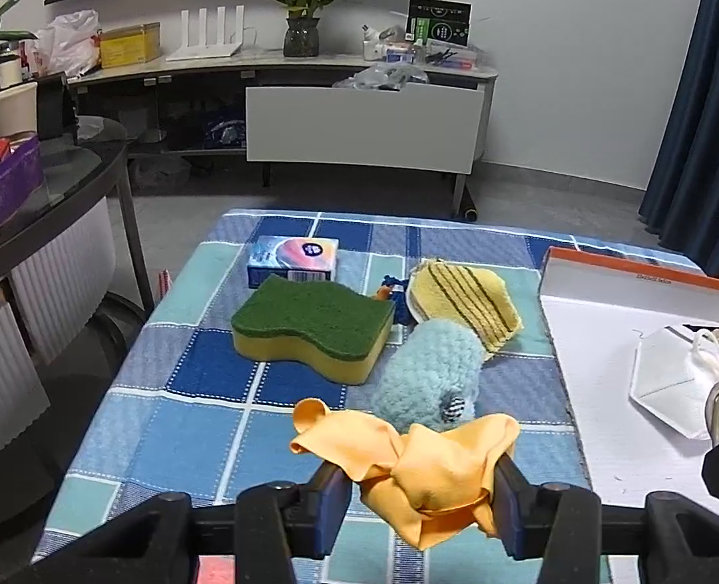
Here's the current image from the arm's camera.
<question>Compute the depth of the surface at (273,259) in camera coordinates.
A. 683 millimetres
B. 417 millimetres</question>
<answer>B</answer>
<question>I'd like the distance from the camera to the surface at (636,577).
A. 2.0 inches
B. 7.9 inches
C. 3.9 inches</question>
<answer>B</answer>
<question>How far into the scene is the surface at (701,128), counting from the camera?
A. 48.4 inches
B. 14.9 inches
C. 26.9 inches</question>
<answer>A</answer>
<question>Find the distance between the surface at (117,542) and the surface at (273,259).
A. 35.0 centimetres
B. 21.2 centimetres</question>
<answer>A</answer>
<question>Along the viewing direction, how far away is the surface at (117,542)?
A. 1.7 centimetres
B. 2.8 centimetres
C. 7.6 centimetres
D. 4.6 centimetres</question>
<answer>C</answer>
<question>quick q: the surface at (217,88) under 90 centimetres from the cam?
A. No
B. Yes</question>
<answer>A</answer>
